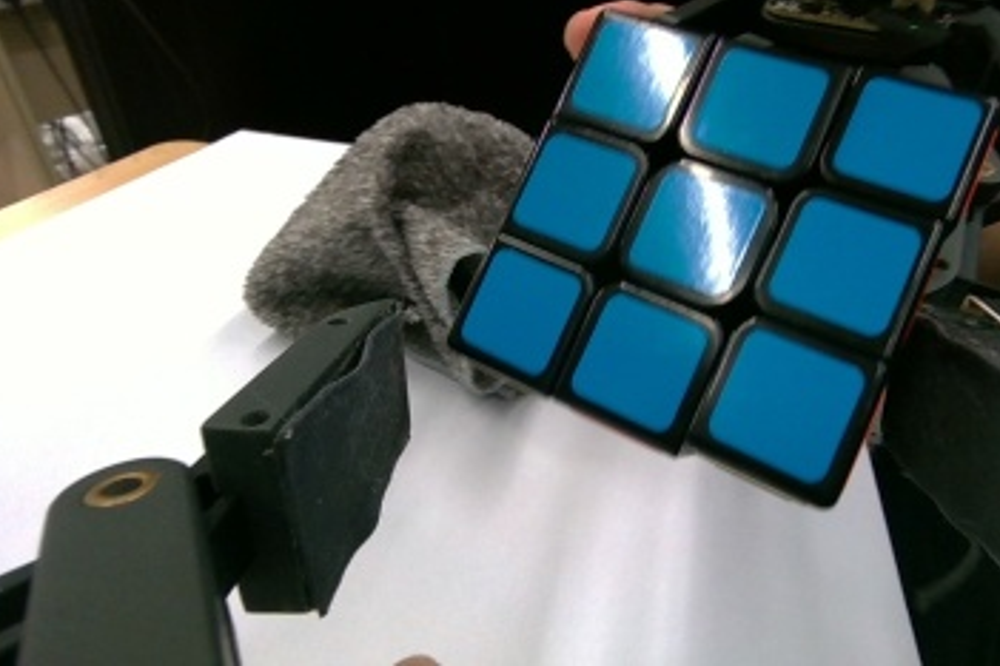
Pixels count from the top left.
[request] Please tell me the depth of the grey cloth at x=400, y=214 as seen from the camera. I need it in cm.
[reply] Estimated at 27.0 cm.
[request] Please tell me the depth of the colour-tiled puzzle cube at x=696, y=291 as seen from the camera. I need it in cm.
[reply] Estimated at 9.6 cm.
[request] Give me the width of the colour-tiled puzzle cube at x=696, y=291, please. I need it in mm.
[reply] About 64 mm across.
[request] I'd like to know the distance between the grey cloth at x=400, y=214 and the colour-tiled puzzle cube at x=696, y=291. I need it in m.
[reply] That's roughly 0.205 m.
